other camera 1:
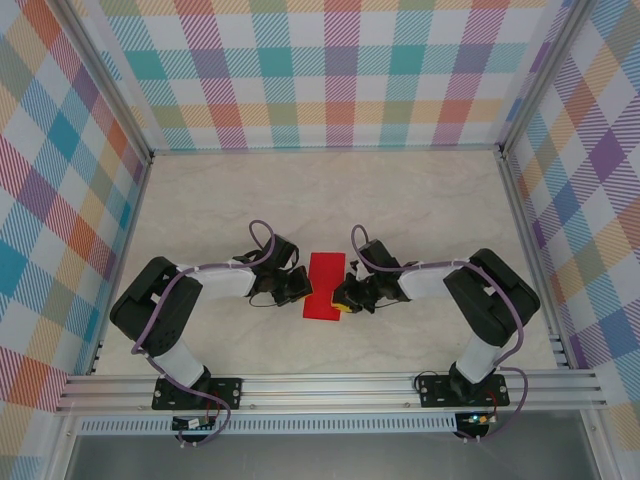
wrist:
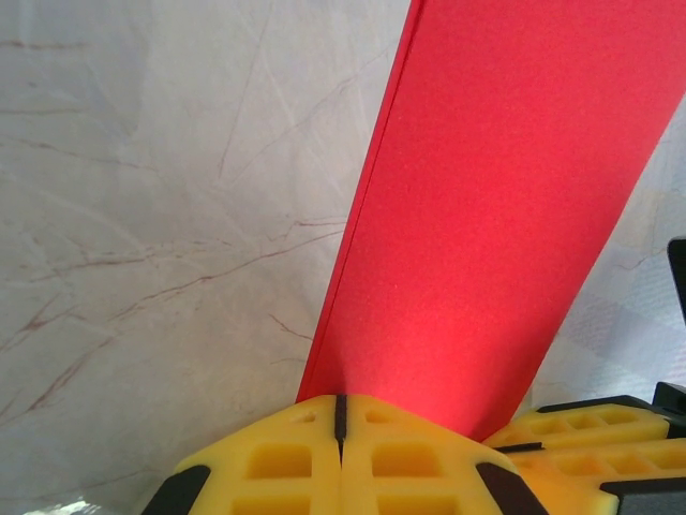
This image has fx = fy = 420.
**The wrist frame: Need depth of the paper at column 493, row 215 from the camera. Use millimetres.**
roughly 100 millimetres

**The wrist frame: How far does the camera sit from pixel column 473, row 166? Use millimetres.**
roughly 90 millimetres

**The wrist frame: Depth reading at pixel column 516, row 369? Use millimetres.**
roughly 135 millimetres

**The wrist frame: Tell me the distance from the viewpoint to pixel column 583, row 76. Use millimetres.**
roughly 101 millimetres

